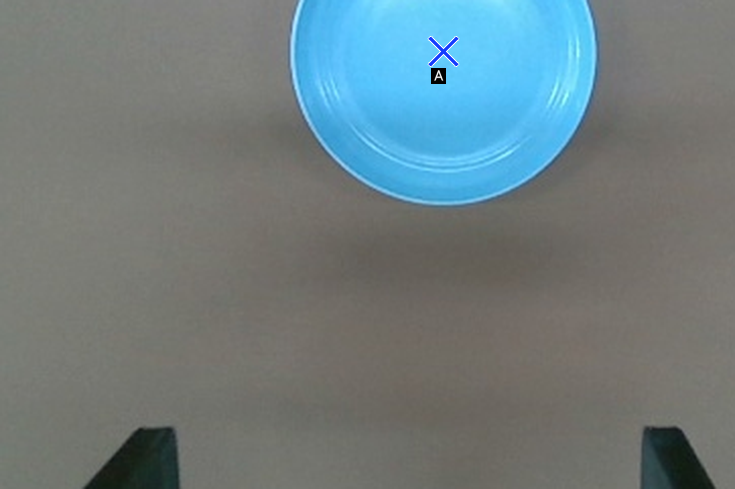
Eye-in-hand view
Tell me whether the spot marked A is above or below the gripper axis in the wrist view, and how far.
9.4 cm up
